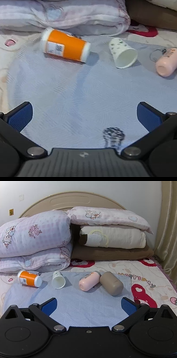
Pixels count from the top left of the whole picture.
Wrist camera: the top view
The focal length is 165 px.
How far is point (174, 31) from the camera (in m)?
0.700
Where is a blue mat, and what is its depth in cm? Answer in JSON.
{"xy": [103, 96], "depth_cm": 41.9}
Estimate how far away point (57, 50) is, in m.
0.464
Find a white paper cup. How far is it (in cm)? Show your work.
Pixel: (123, 56)
Edge pixels: (119, 37), (129, 67)
Span in the image = √((129 − 119)² + (67 − 37)²) = 32 px
Actual span ≈ 9.5 cm
Distance = focal length × actual span / span in the image = 165 × 9.5 / 32 = 49.0 cm
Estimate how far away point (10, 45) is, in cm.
54.9
